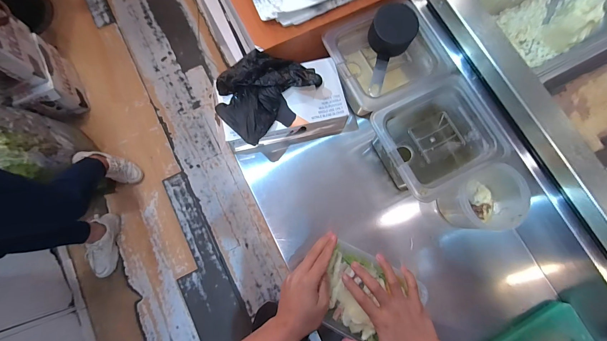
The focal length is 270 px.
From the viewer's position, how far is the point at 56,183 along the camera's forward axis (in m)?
0.779

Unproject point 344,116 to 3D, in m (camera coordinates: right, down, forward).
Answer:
(0.069, -0.091, 0.448)

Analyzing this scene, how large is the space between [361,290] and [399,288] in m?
0.056

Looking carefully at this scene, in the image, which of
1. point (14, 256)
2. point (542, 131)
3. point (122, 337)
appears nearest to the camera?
point (542, 131)

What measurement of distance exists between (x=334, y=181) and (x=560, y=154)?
0.330m

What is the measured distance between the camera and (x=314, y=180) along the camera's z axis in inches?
20.54

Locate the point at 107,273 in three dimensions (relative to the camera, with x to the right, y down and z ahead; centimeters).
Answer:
(-84.7, 44.7, 115.8)

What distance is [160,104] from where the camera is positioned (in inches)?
53.66

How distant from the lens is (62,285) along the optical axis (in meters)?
1.051

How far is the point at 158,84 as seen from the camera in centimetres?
138.8

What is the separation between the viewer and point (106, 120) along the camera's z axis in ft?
4.457

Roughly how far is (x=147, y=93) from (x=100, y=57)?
339 millimetres

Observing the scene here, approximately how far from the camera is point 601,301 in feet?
1.276

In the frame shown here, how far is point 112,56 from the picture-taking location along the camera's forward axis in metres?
1.418

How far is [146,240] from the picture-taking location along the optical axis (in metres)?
1.227

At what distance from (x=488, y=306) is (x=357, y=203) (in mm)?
281

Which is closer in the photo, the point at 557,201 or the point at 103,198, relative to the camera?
the point at 557,201

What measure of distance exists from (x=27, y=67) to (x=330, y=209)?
4.482 ft

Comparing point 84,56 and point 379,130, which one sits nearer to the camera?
point 379,130

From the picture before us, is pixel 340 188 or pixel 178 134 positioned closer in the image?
pixel 340 188

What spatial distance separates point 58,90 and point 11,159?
39.3 cm

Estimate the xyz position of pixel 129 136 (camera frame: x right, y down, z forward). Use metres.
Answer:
(-0.872, -0.173, 1.342)

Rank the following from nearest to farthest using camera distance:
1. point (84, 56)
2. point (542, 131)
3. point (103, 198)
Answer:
point (542, 131), point (103, 198), point (84, 56)
